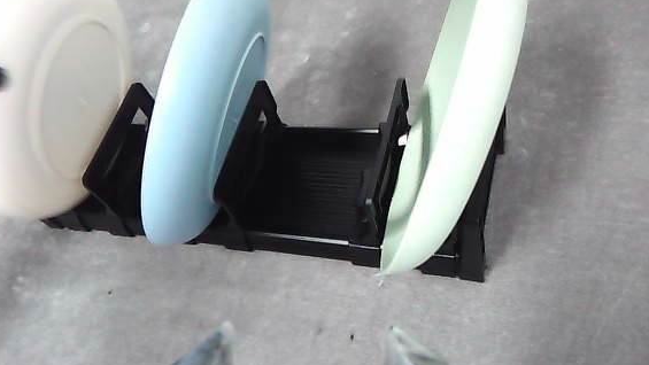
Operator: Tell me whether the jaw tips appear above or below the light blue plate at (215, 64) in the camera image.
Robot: Below.
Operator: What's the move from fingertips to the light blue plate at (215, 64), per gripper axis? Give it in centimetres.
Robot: Left: 5.0 cm, then up: 6.0 cm, then forward: 18.0 cm.
